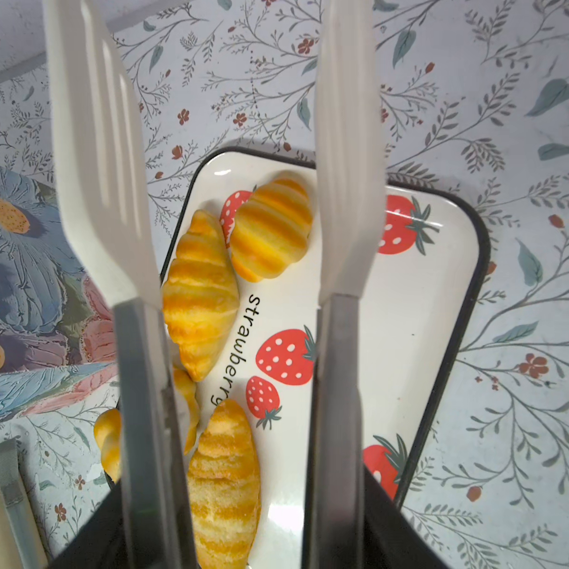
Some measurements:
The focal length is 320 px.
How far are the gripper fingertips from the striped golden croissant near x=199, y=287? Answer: Around 19.3 centimeters, I'd say.
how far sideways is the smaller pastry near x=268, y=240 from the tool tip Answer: That's 1.9 centimeters right.
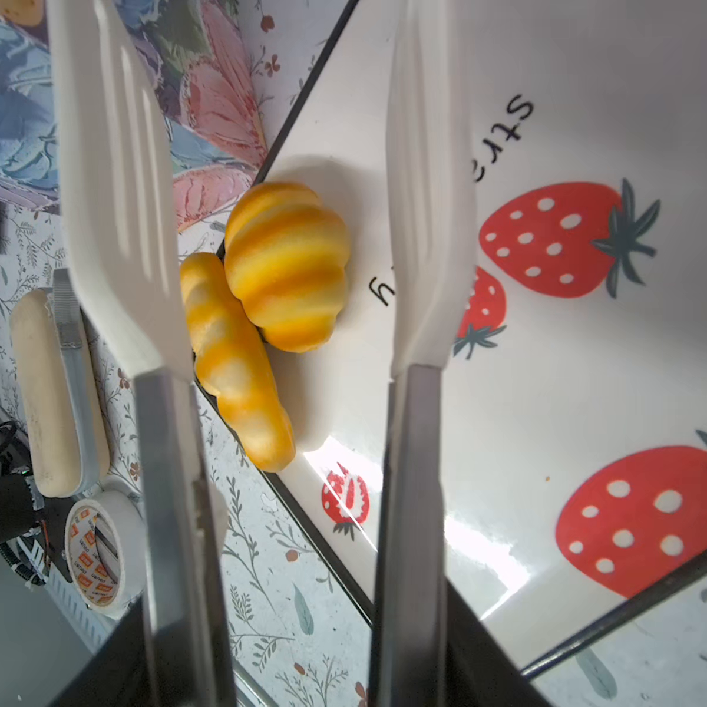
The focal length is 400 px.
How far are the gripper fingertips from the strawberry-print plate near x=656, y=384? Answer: Around 16.0 centimeters, I'd say.
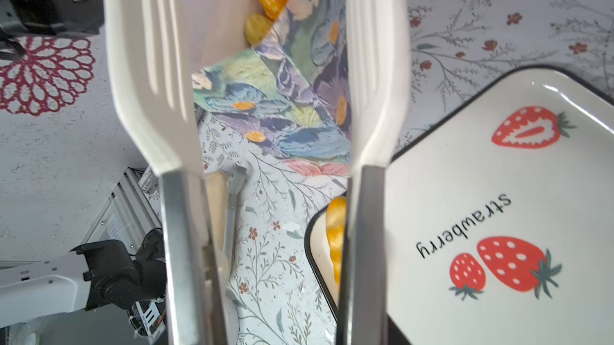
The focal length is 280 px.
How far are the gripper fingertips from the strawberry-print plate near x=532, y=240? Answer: Around 30.9 centimeters, I'd say.
